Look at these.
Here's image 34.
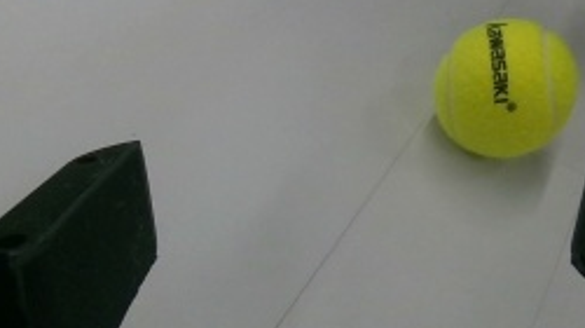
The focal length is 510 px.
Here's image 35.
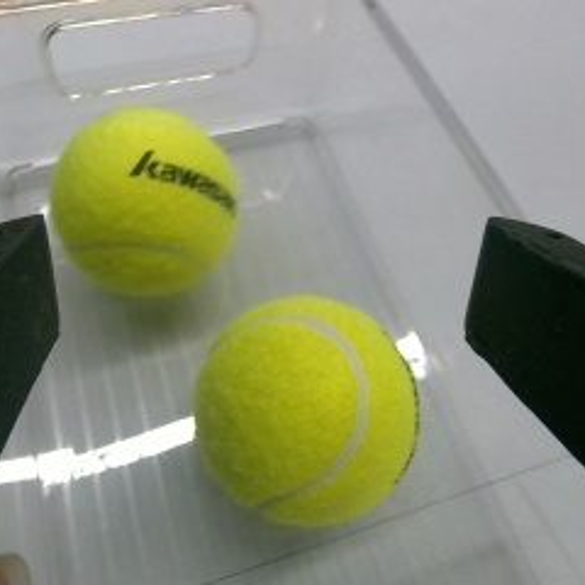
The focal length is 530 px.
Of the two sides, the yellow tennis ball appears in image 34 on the right.
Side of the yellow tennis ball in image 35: left.
